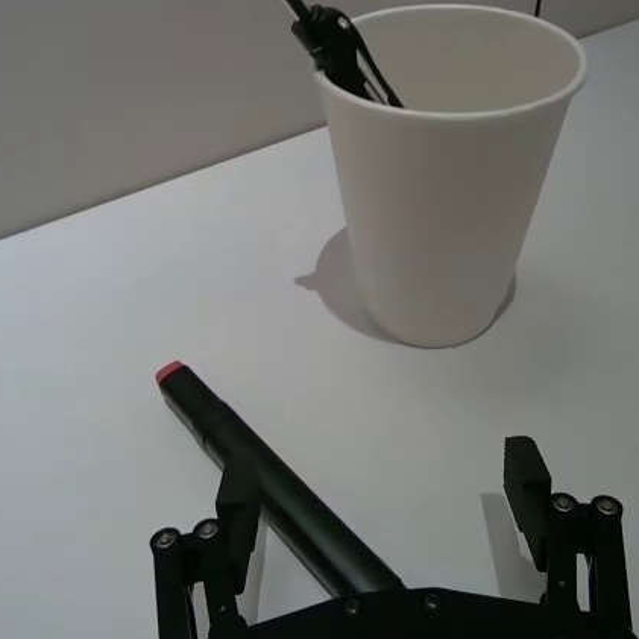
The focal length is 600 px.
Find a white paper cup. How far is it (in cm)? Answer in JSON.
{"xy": [446, 202], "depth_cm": 19.5}
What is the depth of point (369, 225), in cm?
21.8
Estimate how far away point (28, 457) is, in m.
0.215
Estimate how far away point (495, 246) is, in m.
0.217
